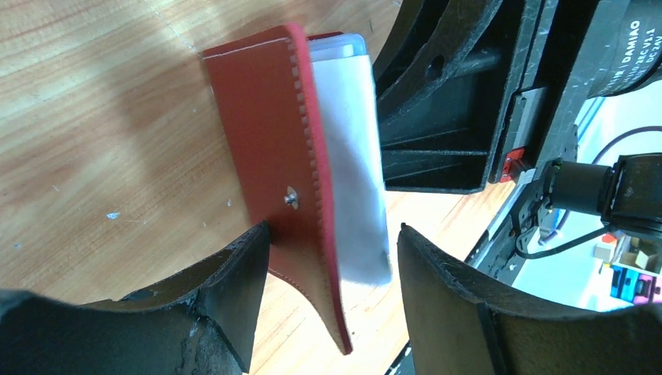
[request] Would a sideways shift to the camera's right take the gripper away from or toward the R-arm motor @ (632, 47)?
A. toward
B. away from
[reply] A
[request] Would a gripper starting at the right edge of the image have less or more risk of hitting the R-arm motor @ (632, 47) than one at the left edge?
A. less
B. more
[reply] B
